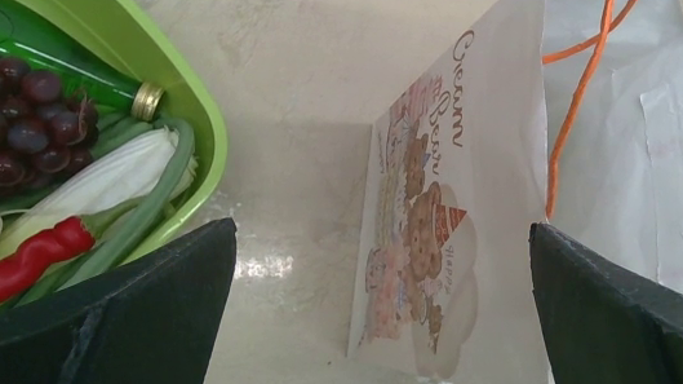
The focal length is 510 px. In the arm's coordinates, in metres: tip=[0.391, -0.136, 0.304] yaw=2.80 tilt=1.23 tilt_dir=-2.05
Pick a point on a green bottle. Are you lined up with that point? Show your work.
Green bottle: pixel (20, 32)
Where the gripper would land if lowered straight down: (258, 298)
Gap right in the picture ≈ -0.178 m
Gap up in the picture ≈ 0.158 m
Picture right, in the arm's axes = (cos(yaw), sin(yaw)) = (cos(2.80), sin(2.80)) = (-0.942, 0.335)
Picture up, in the arm's axes = (-sin(yaw), cos(yaw)) = (-0.335, -0.942)
Move = gap right × picture right + gap up × picture up = -0.178 × (-0.942, 0.335) + 0.158 × (-0.335, -0.942) = (0.115, -0.208) m
New position = tip + move = (0.391, -0.136) + (0.115, -0.208) = (0.506, -0.344) m
Length of the move = √(0.115² + (-0.208)²) = 0.238 m
Lined up (within 0.02 m)? 0.238 ≥ 0.02, so no
